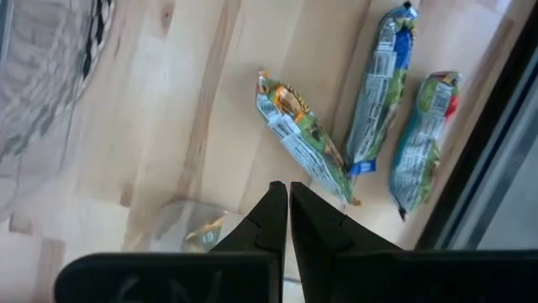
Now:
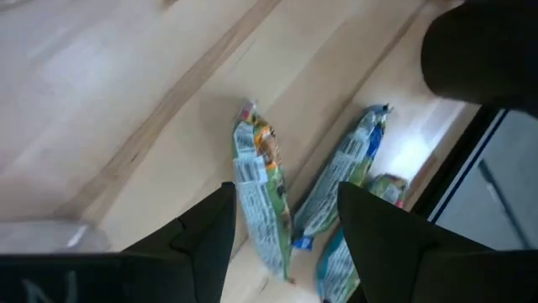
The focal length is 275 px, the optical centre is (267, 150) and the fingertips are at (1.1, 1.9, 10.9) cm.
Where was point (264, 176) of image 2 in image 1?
[296, 128]
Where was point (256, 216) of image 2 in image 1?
[307, 161]
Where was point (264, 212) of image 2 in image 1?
[311, 155]
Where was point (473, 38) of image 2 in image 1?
out of view
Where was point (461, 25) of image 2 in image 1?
out of view
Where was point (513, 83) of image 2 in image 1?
out of view
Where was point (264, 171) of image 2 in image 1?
[294, 124]
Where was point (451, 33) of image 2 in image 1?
out of view
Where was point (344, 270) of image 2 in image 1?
[414, 179]
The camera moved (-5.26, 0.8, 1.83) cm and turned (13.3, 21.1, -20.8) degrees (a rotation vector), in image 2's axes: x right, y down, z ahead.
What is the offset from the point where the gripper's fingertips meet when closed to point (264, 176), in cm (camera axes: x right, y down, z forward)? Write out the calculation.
Same point in image 1: (296, 128)
Lens distortion: small
Without the rotation = (296, 128) rotated by (-13.3, -21.1, 20.8) degrees = (189, 185)
Shift in x = 189 - 264 = -75 px
Pixels from centre = 189 - 267 = -78 px
Depth = (focal length * move right - pixels from centre * move ahead) / shift = (275 * (-5.26) - (-78) * 1.83) / (-75) = (-1446.5 - (-142.74)) / (-75) = -1303.76 / (-75) = 17.4 cm
Right of the camera = (x - centre x) * depth / focal length = (264 - 267) * 17.4 / 275 = -0.2 cm
Down from the camera = (y - centre y) * depth / focal length = (176 - 150) * 17.4 / 275 = 1.6 cm
Offset = (right, down, depth) - fingertips = (-0.2, 1.6, 17.4) - (1.1, 1.9, 10.9) = (-1.3, -0.3, 6.5) cm
Would closing now pinch that exact spot? no
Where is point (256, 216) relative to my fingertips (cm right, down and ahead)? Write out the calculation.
Same point in image 1: (307, 161)
Lens distortion: small
Without the rotation = (307, 161) rotated by (-13.3, -21.1, 20.8) degrees = (187, 222)
Shift in x = 187 - 256 = -69 px
Pixels from centre = 187 - 267 = -80 px
Depth = (focal length * move right - pixels from centre * move ahead) / shift = (275 * (-5.26) - (-80) * 1.83) / (-69) = (-1446.5 - (-146.4)) / (-69) = -1300.1 / (-69) = 18.8 cm
Right of the camera = (x - centre x) * depth / focal length = (256 - 267) * 18.8 / 275 = -0.8 cm
Down from the camera = (y - centre y) * depth / focal length = (216 - 150) * 18.8 / 275 = 4.5 cm
Offset = (right, down, depth) - fingertips = (-0.8, 4.5, 18.8) - (1.1, 1.9, 10.9) = (-1.9, 2.6, 7.9) cm
Would closing now pinch that exact spot? no
